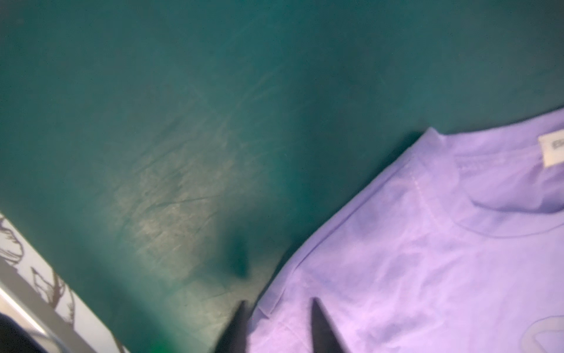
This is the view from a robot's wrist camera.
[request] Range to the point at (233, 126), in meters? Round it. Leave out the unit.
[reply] 0.10
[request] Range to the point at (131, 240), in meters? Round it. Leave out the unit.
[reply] 0.10
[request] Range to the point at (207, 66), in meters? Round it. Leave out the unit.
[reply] 0.09
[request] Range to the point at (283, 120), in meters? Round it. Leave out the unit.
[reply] 0.10
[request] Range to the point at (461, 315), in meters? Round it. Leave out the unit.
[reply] 0.13
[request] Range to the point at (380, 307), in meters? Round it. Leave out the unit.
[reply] 0.12
